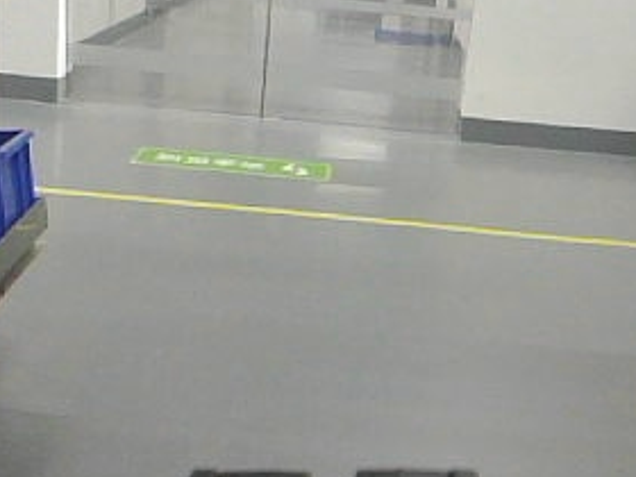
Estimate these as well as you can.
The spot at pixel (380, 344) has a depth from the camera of 2.60 m.
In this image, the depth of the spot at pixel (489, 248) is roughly 3.40 m.
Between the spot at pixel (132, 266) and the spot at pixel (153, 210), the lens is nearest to the spot at pixel (132, 266).
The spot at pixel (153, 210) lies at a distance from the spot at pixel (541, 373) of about 1.48 m.
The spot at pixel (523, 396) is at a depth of 2.39 m.
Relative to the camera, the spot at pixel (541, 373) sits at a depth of 2.51 m.
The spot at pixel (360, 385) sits 2.37 m from the camera.
